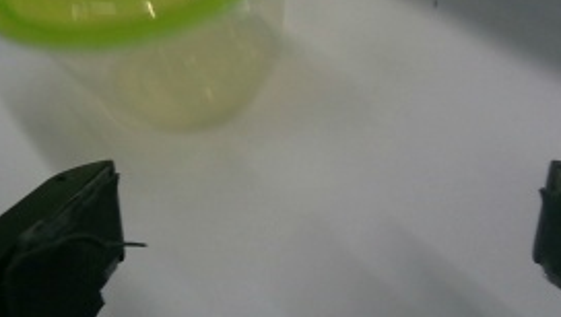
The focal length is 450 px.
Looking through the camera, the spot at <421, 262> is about 5.2 inches away.
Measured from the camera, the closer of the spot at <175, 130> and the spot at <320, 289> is the spot at <320, 289>.
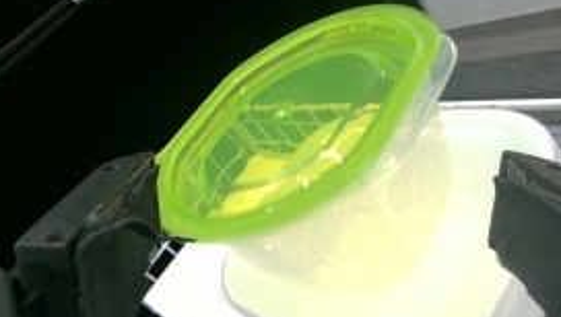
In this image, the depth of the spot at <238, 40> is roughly 50.9 inches.
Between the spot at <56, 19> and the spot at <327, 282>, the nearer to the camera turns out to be the spot at <327, 282>.
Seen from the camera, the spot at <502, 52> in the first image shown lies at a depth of 6.6 inches.
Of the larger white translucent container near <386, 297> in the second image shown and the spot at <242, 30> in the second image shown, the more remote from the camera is the spot at <242, 30> in the second image shown.
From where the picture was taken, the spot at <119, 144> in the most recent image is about 43.8 inches away.
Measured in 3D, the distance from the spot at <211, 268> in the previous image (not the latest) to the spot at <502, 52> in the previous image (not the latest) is 5.2 inches.
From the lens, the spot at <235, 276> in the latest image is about 7.7 inches away.
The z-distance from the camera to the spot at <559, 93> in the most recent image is 53.1 inches.
